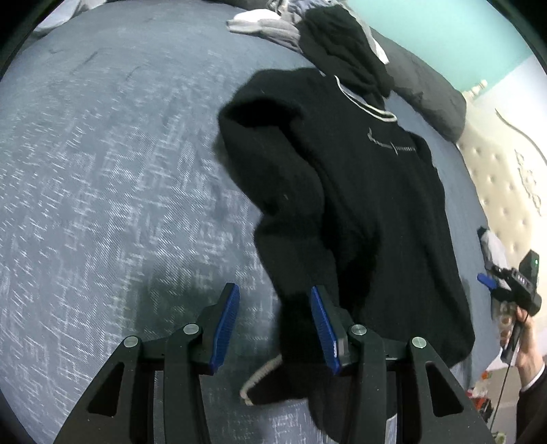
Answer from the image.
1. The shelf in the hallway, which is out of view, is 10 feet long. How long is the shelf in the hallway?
The shelf in the hallway is 10 feet long.
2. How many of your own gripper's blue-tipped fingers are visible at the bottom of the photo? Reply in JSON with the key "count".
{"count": 2}
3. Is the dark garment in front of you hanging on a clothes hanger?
No, the garment is lying on the bed.
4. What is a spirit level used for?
A spirit level is used to check whether a surface is perfectly horizontal or vertical.
5. Work out how far the blue-grey bedspread @ (120, 171) is from the camera's viewpoint. Give it in m. Number only.
0.125
6. Give me the range from the camera to the spot @ (260, 379). Give it in m. Number only.
0.129
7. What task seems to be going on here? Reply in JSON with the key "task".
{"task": "handling a dark garment laid out on a bed, possibly to fold it"}
